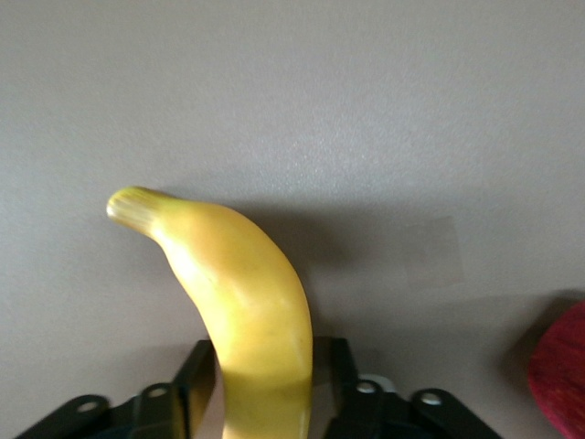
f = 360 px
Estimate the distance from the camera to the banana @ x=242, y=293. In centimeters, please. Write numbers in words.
Thirteen centimetres
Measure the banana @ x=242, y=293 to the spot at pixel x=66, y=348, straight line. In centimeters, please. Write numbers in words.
Ten centimetres
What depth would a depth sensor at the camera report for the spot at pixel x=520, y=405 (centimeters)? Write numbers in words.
Fifteen centimetres
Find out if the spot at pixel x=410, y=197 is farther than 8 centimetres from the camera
Yes
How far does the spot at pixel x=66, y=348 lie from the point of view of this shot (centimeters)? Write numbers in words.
Sixteen centimetres
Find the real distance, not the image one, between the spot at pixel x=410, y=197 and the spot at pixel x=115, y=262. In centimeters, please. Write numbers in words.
Thirteen centimetres
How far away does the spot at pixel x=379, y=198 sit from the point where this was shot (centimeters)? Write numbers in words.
Fifteen centimetres
